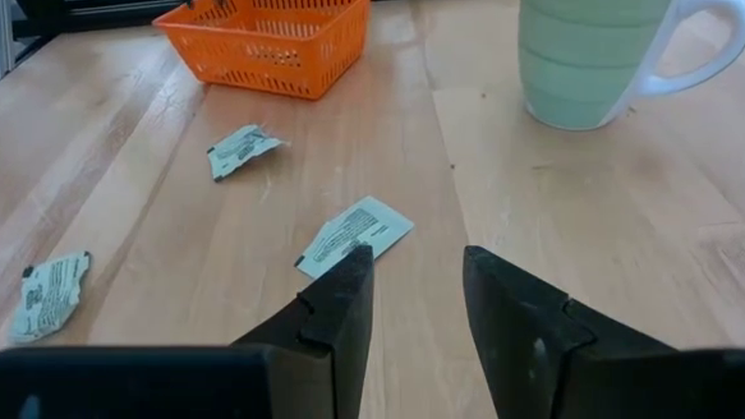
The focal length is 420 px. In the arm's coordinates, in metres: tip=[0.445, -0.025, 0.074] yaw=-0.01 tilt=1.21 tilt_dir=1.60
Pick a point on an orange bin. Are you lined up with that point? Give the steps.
Orange bin: pixel (276, 41)
Going straight down, the gripper lands at: (423, 391)
Gap right in the image ~ -0.085 m
Gap up in the image ~ 0.221 m
Image right, in the arm's axes = (cos(yaw), sin(yaw)) = (cos(-0.01), sin(-0.01)) = (1.000, -0.010)
Image up, in the arm's axes = (-sin(yaw), cos(yaw)) = (0.010, 1.000)
Move = gap right * image right + gap up * image up = -0.085 * (1.000, -0.010) + 0.221 * (0.010, 1.000) = (-0.083, 0.222) m
Goal = tip + move = (0.445, -0.025) + (-0.083, 0.222) = (0.362, 0.197) m
Distance to move = sqrt((-0.083)**2 + 0.222**2) = 0.237 m
Lined up (within 0.02 m)? 0.237 >= 0.02, so no
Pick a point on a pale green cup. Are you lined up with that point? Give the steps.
Pale green cup: pixel (606, 8)
Going straight down, the gripper lands at: (423, 391)
Gap right in the image ~ 0.105 m
Gap up in the image ~ 0.145 m
Image right, in the arm's axes = (cos(yaw), sin(yaw)) = (cos(-0.01), sin(-0.01)) = (1.000, -0.010)
Image up, in the arm's axes = (-sin(yaw), cos(yaw)) = (0.010, 1.000)
Move = gap right * image right + gap up * image up = 0.105 * (1.000, -0.010) + 0.145 * (0.010, 1.000) = (0.106, 0.144) m
Goal = tip + move = (0.445, -0.025) + (0.106, 0.144) = (0.551, 0.119) m
Distance to move = sqrt(0.106**2 + 0.144**2) = 0.179 m
Lined up (within 0.02 m)? 0.179 >= 0.02, so no
